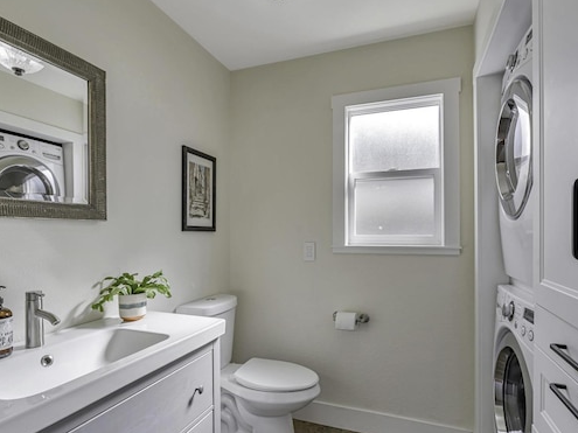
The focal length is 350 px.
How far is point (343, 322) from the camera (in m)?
2.215
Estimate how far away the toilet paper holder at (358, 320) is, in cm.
225.0
